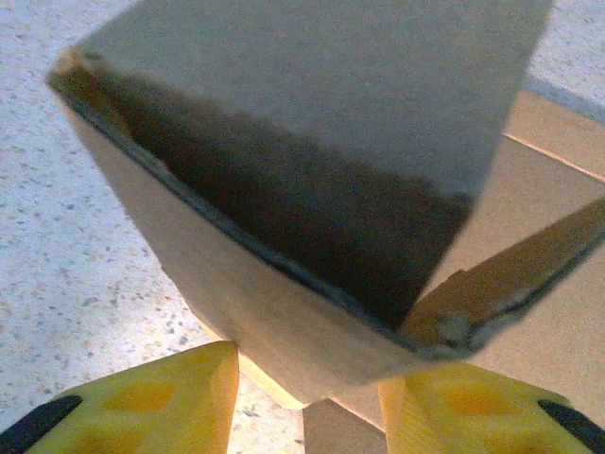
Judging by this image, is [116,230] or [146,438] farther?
[116,230]

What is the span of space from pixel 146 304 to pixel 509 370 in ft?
0.55

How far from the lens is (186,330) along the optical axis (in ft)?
0.53

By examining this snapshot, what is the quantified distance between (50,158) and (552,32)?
36.4 centimetres

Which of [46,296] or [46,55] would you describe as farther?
[46,55]

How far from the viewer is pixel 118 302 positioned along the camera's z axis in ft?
0.53

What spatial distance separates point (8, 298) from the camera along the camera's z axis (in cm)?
15.9

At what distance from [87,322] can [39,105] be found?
134 mm

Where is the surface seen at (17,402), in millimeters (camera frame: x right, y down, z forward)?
(-111, 68, 142)

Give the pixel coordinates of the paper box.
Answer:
[311, 189]

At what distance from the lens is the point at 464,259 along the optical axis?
187mm

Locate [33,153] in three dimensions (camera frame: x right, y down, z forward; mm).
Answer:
(-143, -39, 193)

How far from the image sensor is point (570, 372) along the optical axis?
6.59 inches

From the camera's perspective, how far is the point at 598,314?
182 mm

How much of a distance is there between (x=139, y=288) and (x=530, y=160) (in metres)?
0.23

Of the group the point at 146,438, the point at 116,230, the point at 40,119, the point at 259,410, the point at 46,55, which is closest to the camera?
the point at 146,438

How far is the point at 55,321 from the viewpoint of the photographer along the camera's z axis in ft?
0.51

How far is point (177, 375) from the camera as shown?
0.237 feet
